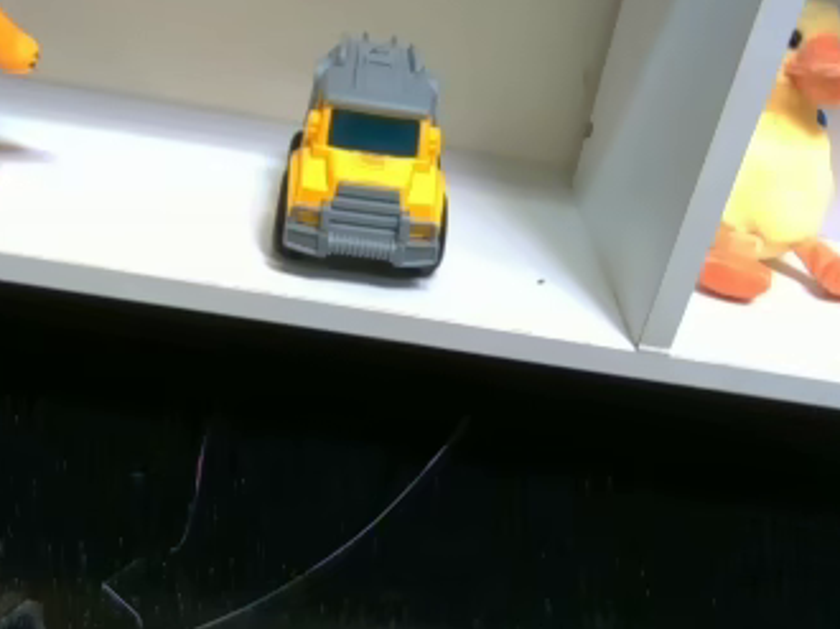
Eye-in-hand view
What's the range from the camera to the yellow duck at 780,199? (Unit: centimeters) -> ~36.8 cm
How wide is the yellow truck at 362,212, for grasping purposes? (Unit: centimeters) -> ~5.7 cm
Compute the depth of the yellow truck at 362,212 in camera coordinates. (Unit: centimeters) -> ~29.8 cm
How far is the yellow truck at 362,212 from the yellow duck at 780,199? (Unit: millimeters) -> ~199 mm
